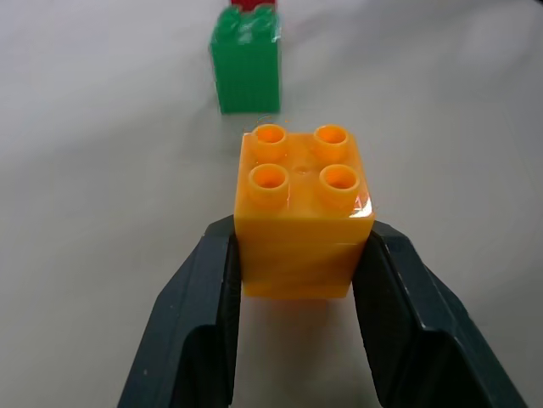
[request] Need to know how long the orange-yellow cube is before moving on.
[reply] 4.8 centimetres
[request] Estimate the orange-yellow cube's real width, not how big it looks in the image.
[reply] 3.2 centimetres
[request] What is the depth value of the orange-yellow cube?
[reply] 7.6 centimetres
